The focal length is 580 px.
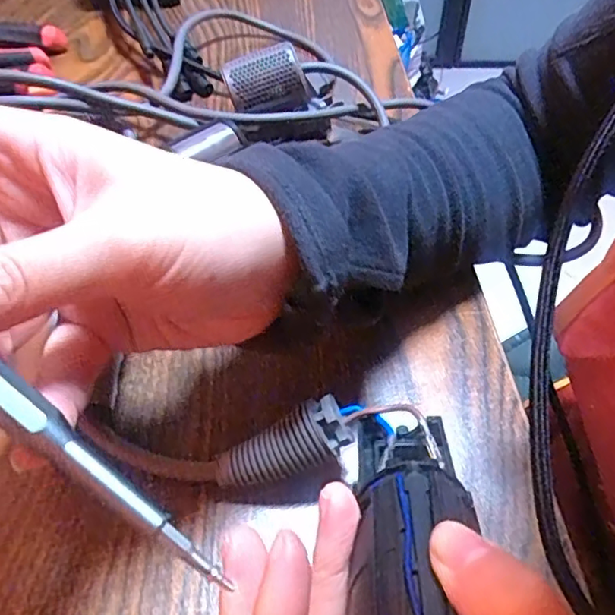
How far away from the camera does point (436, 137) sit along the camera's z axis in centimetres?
24.6

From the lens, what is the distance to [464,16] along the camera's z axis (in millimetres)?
1601

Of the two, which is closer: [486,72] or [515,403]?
[515,403]

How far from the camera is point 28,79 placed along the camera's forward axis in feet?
1.037

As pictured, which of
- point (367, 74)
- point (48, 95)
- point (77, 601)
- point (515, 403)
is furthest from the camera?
point (367, 74)

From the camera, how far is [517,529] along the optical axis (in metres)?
0.211

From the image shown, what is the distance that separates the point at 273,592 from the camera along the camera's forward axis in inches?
5.07

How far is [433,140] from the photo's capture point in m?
0.243

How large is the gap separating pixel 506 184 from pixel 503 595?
0.195 meters

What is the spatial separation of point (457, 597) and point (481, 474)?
0.115 metres

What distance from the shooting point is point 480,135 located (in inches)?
10.25

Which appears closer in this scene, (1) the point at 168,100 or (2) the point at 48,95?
(2) the point at 48,95

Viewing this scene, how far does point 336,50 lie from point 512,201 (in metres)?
0.248

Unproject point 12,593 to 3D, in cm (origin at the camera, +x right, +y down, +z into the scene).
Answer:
(-9.3, 9.1, 20.2)

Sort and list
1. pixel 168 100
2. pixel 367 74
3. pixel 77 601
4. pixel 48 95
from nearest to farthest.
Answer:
1. pixel 77 601
2. pixel 48 95
3. pixel 168 100
4. pixel 367 74

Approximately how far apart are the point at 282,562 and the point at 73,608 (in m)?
0.104

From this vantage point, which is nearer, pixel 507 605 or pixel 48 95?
pixel 507 605

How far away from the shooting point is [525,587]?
0.369 feet

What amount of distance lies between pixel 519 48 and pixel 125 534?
2.055 m

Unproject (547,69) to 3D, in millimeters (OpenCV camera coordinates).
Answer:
(116, -115, 266)

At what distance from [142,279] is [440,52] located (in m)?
1.676

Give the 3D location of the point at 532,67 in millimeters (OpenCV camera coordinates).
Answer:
(114, -121, 278)

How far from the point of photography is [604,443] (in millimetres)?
233
